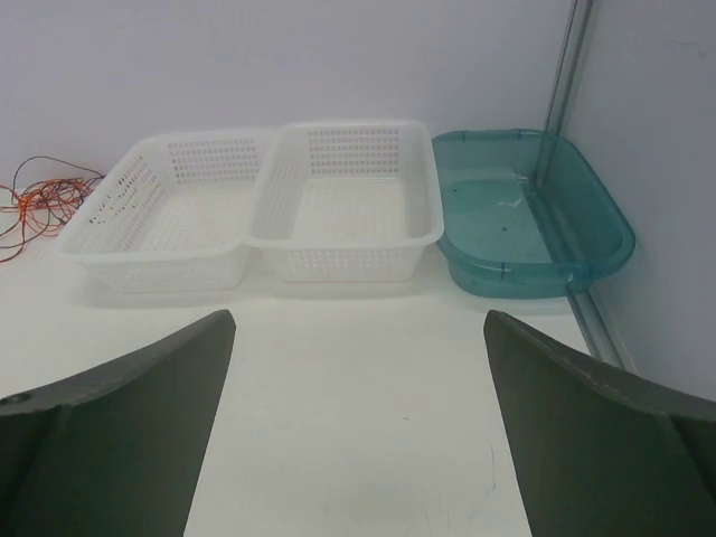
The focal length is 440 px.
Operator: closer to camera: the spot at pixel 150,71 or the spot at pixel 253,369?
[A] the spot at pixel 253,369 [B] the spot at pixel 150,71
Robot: [A]
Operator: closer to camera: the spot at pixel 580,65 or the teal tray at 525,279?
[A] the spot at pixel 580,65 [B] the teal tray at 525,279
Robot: [B]
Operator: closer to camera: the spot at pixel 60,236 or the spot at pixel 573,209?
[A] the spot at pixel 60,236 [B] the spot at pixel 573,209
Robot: [A]
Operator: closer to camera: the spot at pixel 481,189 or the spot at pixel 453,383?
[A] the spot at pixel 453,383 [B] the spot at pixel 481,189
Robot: [A]
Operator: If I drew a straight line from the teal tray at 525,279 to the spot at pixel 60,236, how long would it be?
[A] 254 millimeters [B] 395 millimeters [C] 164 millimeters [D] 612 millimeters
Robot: [D]
